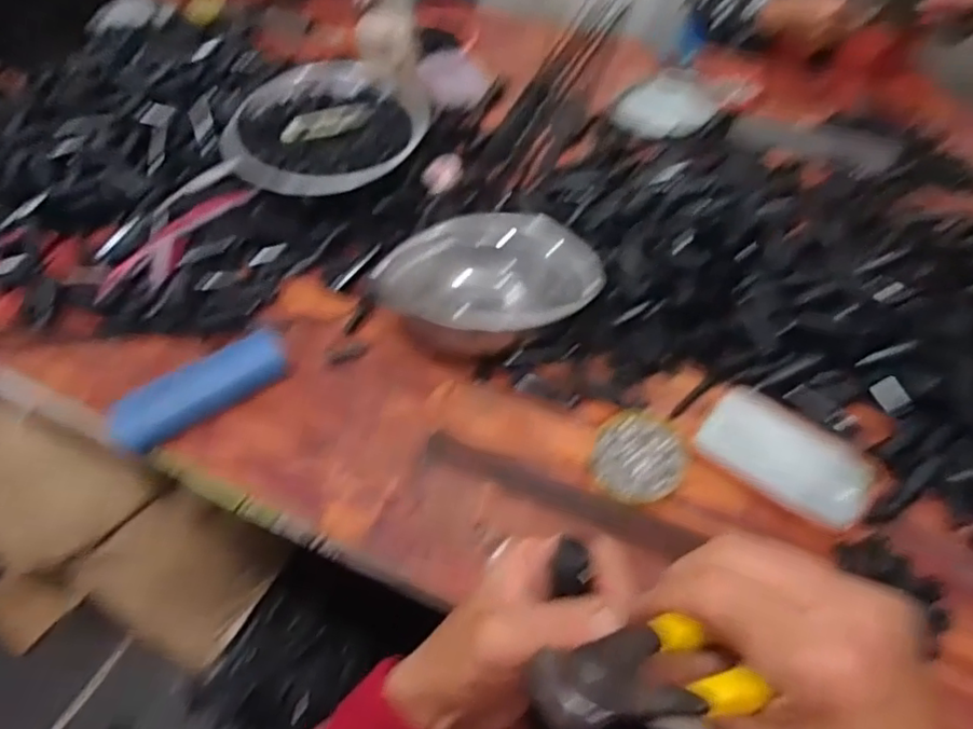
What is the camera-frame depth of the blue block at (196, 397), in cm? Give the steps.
Edges: (107, 438), (283, 343)
Real size parallel to the image plane: about 19.1 cm
Size in pixels = sqrt((283 - 107)^2 + (438 - 343)^2) = 200 px
Focal length: about 670 px
Distance = focal length * real size / size in pixels = 670 * 19.1 / 200 = 64.0 cm
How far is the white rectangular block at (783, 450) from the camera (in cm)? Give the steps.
Edges: (707, 414), (870, 506)
Real size parallel to the image plane: about 16.2 cm
Size in pixels = sqrt((870 - 707)^2 + (506 - 414)^2) = 187 px
Distance = focal length * real size / size in pixels = 670 * 16.2 / 187 = 58.0 cm
